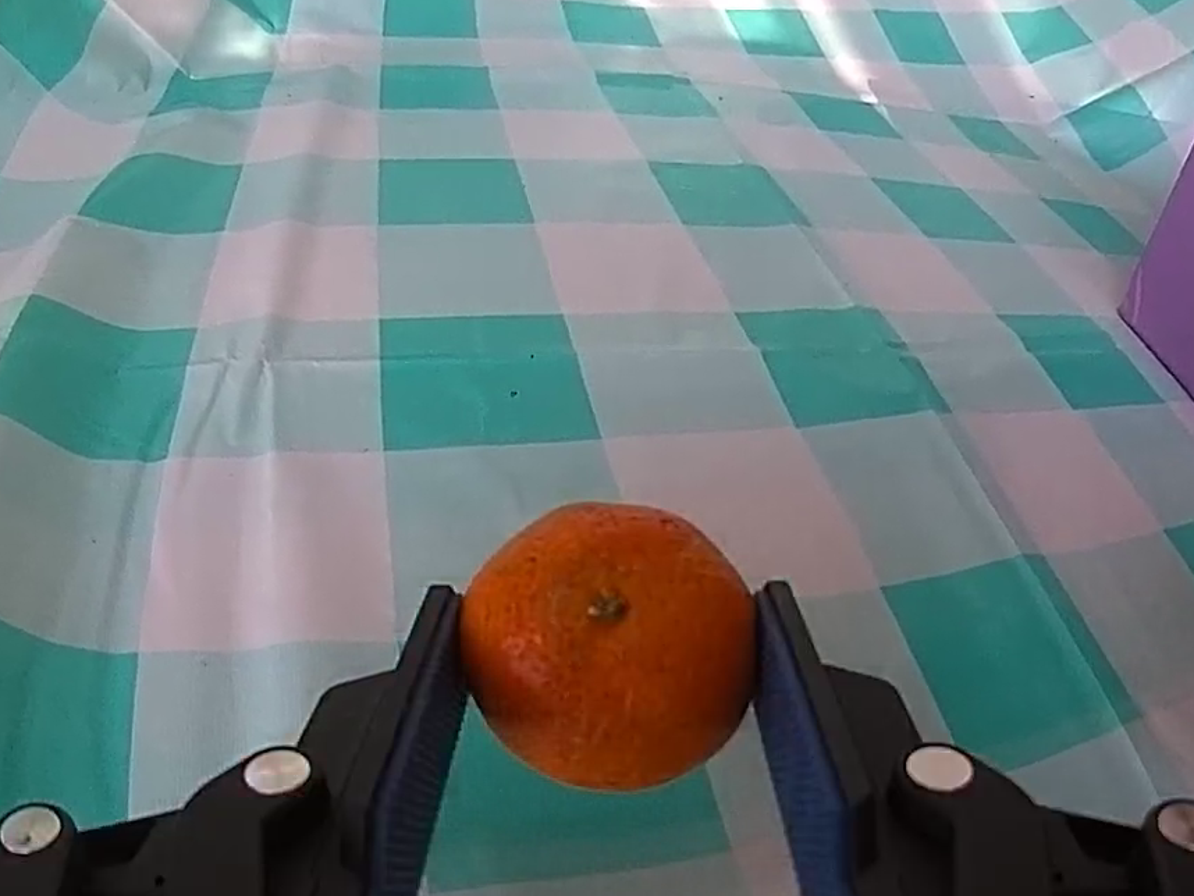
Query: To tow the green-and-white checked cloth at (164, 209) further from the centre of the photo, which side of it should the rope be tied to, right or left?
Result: Left
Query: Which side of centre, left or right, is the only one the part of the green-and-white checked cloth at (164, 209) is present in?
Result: Left
